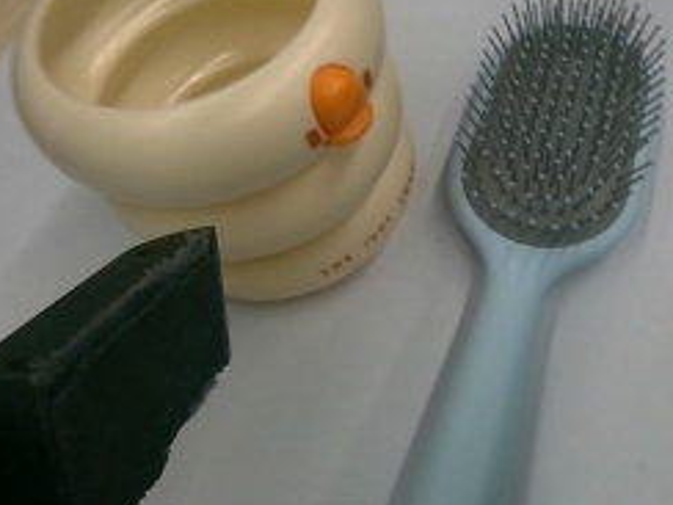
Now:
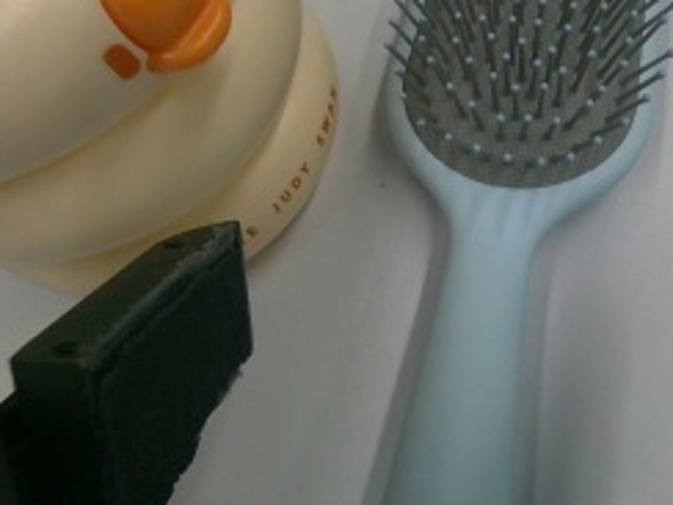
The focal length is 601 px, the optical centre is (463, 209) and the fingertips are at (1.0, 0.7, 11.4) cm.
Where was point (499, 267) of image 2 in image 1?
[518, 304]
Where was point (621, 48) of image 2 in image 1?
[617, 156]
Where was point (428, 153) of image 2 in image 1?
[476, 216]
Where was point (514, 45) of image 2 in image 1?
[543, 148]
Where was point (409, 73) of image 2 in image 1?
[468, 159]
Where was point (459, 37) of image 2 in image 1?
[505, 139]
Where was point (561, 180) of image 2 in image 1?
[569, 244]
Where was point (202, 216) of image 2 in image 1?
[320, 242]
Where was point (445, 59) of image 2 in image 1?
[495, 153]
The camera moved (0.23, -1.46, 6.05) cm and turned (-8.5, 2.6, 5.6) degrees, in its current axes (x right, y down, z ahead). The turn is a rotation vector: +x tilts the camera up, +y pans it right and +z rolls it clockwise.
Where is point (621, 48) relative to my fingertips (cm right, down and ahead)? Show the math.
Same point in image 1: (617, 156)
Lens distortion: small
Corrected for the turn = (617, 156) rotated by (8.5, -2.6, -5.6) degrees = (582, 52)
Shift in x = 582 - 621 = -39 px
Pixels from centre = 582 - 463 = 119 px
Depth = (focal length * move right - pixels from centre * move ahead) / shift = (601 * 0.23 - 119 * 6.05) / (-39) = (138.23 - 719.95) / (-39) = -581.72 / (-39) = 14.9 cm
Right of the camera = (x - centre x) * depth / focal length = (621 - 463) * 14.9 / 601 = 3.9 cm
Down from the camera = (y - centre y) * depth / focal length = (48 - 209) * 14.9 / 601 = -4.0 cm
Offset = (right, down, depth) - fingertips = (3.9, -4.0, 14.9) - (1.0, 0.7, 11.4) = (2.9, -4.7, 3.5) cm
Between the fingers? no
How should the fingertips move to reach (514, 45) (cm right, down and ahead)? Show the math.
Same point in image 1: (543, 148)
Lens distortion: small
Corrected for the turn = (543, 148) rotated by (8.5, -2.6, -5.6) degrees = (506, 50)
Shift in x = 506 - 514 = -8 px, too small to triangulate
Depth ≈ 15.1 cm
Right of the camera = (x - centre x) * depth / focal length = (514 - 463) * 15.1 / 601 = 1.3 cm
Down from the camera = (y - centre y) * depth / focal length = (45 - 209) * 15.1 / 601 = -4.1 cm
Offset = (right, down, depth) - fingertips = (1.3, -4.1, 15.1) - (1.0, 0.7, 11.4) = (0.3, -4.8, 3.7) cm
Between the fingers? no
